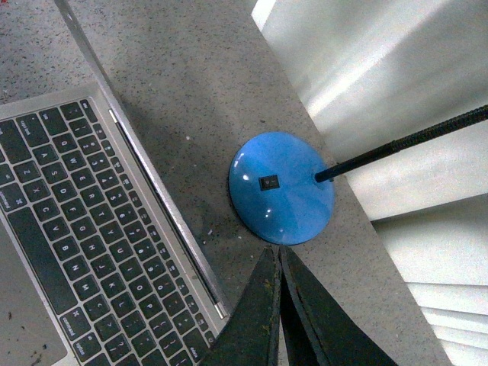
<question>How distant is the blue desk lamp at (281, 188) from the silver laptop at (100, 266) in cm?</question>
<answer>~19.7 cm</answer>
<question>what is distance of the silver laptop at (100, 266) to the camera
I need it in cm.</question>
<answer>~26.6 cm</answer>
